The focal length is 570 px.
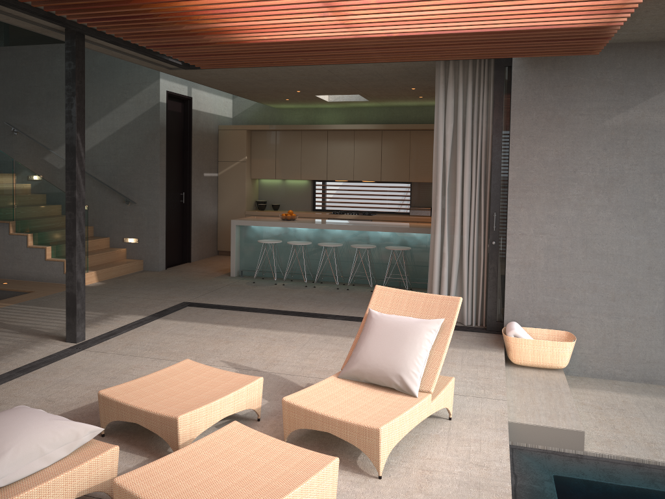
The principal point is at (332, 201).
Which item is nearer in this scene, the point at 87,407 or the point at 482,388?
the point at 87,407

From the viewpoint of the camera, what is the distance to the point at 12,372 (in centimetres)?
461

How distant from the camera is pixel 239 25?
4.36m

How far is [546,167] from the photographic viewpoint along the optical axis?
5716 mm

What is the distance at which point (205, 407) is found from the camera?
338 cm

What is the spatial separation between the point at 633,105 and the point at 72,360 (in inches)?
223

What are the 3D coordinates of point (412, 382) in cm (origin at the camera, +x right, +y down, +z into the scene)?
(51, 114, 363)

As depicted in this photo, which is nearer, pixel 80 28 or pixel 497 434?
pixel 497 434

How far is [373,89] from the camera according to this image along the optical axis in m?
8.74

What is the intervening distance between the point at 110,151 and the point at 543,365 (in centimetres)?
748

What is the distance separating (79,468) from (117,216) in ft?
24.4

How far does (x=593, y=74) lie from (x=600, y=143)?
68 centimetres

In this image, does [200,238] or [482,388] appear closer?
[482,388]

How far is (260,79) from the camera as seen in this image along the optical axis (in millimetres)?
8032

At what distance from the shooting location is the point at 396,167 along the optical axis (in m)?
10.6

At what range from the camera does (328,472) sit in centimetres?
270

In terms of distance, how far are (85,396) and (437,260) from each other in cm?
379

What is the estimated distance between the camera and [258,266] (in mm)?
8654

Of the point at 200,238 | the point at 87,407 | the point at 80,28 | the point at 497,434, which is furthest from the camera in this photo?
the point at 200,238

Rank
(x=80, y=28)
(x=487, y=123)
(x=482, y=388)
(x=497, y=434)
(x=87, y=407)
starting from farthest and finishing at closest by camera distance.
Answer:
(x=487, y=123) > (x=80, y=28) > (x=482, y=388) > (x=87, y=407) > (x=497, y=434)

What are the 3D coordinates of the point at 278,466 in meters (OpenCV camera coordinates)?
(-0.25, 1.26, 2.72)

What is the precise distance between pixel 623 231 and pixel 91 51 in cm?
846

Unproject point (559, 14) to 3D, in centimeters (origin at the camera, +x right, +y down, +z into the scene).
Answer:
(156, -128, 395)
